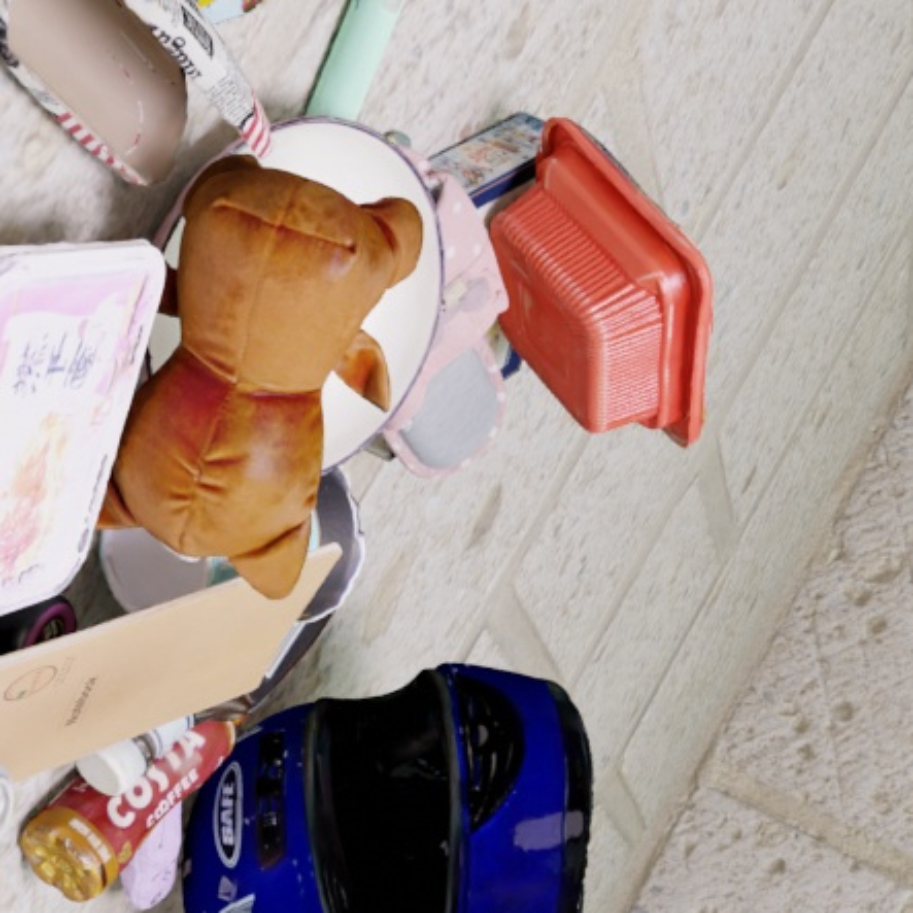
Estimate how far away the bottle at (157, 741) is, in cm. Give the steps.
Opposite edges: (78, 776), (339, 603)
Actual size ≈ 18.2 cm
Size in the image = √((339 − 78)² + (776 − 603)²) = 313 px
Focal length ≈ 1890 px
Depth = focal length × actual size / size in the image = 1890 × 18.2 / 313 = 109.9 cm
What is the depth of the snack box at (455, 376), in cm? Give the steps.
Opposite edges: (495, 121), (439, 472)
Actual size ≈ 22.8 cm
Size in the image = √((495 − 439)² + (472 − 121)²) = 355 px
Depth = focal length × actual size / size in the image = 1890 × 22.8 / 355 = 121.4 cm
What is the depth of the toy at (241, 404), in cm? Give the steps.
Opposite edges: (309, 177), (210, 559)
Actual size ≈ 18.4 cm
Size in the image = √((309 − 210)² + (559 − 177)²) = 395 px
Depth = focal length × actual size / size in the image = 1890 × 18.4 / 395 = 88.0 cm
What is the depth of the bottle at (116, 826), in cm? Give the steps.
Opposite edges: (221, 717), (51, 887)
Actual size ≈ 14.2 cm
Size in the image = √((221 − 51)² + (887 − 717)²) = 240 px
Depth = focal length × actual size / size in the image = 1890 × 14.2 / 240 = 111.8 cm
